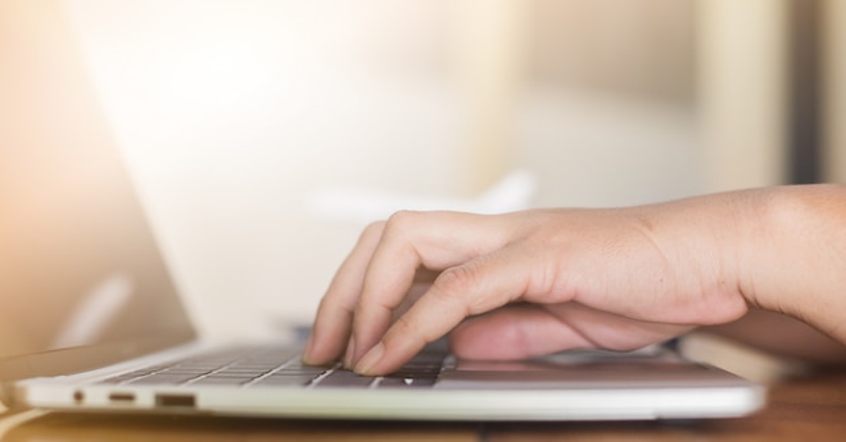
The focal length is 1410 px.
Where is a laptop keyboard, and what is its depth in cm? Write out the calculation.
Pixel: (276, 372)
Opposite edges: (103, 380), (441, 369)
Size in the image = sqrt((441 - 103)^2 + (380 - 369)^2) = 338 px
Actual size ≈ 10.2 cm
Depth = focal length * actual size / size in the image = 1410 * 10.2 / 338 = 42.6 cm
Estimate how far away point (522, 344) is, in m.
0.485
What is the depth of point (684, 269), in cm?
43.0
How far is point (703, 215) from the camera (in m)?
0.436
